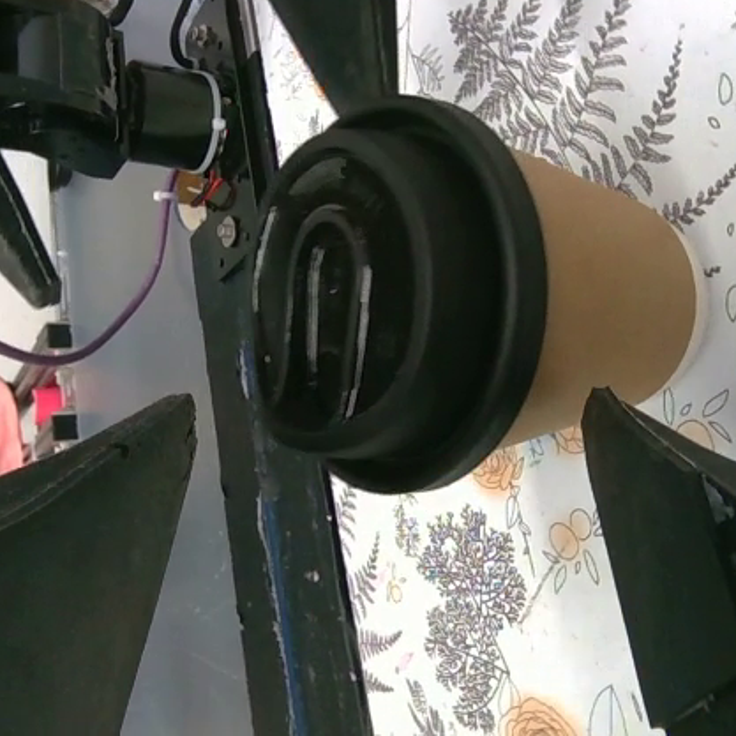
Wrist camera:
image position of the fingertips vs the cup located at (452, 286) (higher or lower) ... Lower.
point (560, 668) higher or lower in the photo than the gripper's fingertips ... Lower.
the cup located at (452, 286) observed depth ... 126 mm.
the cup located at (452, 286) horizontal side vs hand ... Right.
